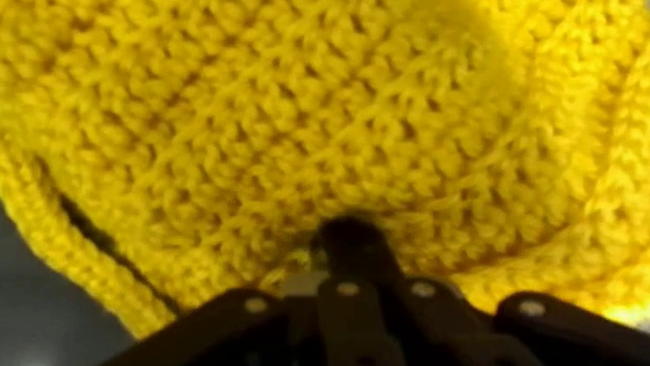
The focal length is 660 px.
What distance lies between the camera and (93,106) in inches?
5.90

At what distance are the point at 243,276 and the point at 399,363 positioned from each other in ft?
0.215

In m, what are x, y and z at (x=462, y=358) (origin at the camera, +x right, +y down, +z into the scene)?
(0.020, 0.026, 0.103)

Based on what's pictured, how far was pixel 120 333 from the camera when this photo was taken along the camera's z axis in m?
0.173

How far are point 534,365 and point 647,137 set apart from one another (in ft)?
0.299

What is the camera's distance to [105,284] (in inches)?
6.28

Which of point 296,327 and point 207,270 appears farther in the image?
point 207,270

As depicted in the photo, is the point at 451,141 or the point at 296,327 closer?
the point at 296,327

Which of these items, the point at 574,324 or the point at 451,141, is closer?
the point at 574,324

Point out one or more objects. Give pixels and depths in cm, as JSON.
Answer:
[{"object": "cloth", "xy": [232, 77], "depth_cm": 15.2}]

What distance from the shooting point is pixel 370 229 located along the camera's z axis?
160mm

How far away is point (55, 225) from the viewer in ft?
0.517

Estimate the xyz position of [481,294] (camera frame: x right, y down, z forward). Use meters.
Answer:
(0.036, 0.026, 0.160)

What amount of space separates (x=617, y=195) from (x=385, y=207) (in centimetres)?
5.4

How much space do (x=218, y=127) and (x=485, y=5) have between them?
0.072 metres

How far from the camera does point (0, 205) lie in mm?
165

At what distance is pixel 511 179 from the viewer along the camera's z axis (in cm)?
15.6

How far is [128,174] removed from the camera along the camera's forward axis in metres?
0.152
